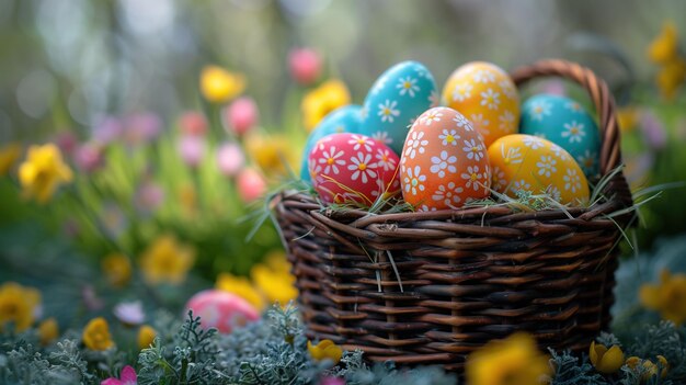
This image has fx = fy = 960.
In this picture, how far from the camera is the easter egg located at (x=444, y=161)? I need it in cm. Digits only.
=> 51.2
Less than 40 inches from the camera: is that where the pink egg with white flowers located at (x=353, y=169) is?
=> yep
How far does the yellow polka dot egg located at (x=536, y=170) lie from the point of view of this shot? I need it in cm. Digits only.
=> 53.3
